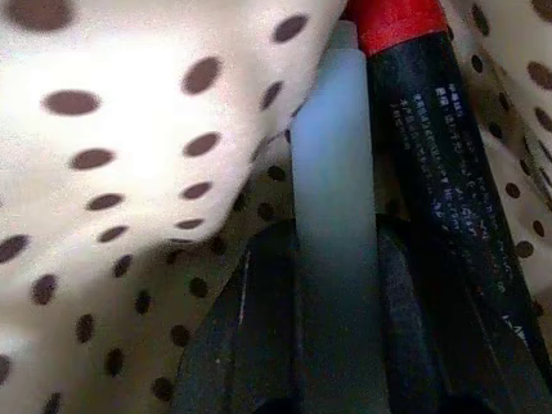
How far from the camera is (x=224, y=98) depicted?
0.209 ft

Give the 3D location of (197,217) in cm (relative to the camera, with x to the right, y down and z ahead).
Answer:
(-1.3, 0.2, 8.7)

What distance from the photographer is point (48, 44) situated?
0.168ft

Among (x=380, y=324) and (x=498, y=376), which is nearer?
(x=498, y=376)

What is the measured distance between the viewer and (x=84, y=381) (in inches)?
3.21

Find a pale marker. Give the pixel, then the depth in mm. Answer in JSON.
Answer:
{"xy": [331, 169], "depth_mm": 86}

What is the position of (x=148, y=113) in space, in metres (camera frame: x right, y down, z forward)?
(-0.015, -0.011, 0.061)

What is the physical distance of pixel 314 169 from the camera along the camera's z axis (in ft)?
0.282

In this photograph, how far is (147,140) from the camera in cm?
6.4

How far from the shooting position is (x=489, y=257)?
85 millimetres

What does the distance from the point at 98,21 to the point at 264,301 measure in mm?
41

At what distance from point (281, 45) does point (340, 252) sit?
0.038 m

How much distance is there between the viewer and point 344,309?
8.6cm

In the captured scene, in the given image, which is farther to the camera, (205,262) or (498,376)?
(205,262)

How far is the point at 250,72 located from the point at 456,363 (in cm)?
4.4

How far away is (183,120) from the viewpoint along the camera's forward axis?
0.209 ft

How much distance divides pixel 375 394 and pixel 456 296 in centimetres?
2.6
